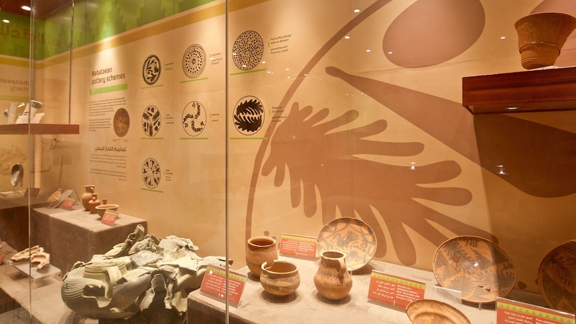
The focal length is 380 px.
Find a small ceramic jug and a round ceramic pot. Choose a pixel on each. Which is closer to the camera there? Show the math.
Small ceramic jug: pixel (333, 276), depth: about 81.8 cm
Round ceramic pot: pixel (542, 38), depth: about 69.1 cm
Depths: 69.1 < 81.8
Closer to the camera: round ceramic pot
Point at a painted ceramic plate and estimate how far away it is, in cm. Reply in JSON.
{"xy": [474, 268], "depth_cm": 84.5}
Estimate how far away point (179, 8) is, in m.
0.887
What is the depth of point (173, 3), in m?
0.890
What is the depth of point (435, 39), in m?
0.977
